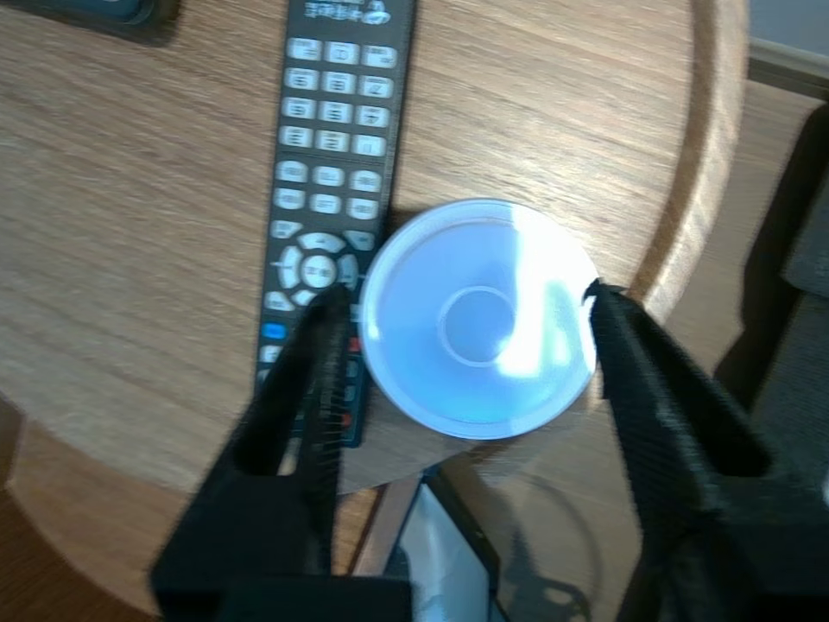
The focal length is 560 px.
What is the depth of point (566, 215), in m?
0.219
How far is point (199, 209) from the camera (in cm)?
24.1
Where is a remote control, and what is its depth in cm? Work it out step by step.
Position in the image: (348, 35)
Endpoints: (271, 188), (388, 199)
Size in the image = √((388 - 271)² + (199 - 188)²) = 118 px
True size ≈ 4.5 cm
Distance from the camera = focal length · true size / size in the image = 560 · 4.5 / 118 = 21.4 cm
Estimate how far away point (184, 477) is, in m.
0.257
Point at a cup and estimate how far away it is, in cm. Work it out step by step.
Position in the image: (478, 346)
Endpoints: (475, 439), (480, 199)
Size in the image = √((480 - 475)² + (439 - 199)²) = 240 px
True size ≈ 7.5 cm
Distance from the camera = focal length · true size / size in the image = 560 · 7.5 / 240 = 17.5 cm
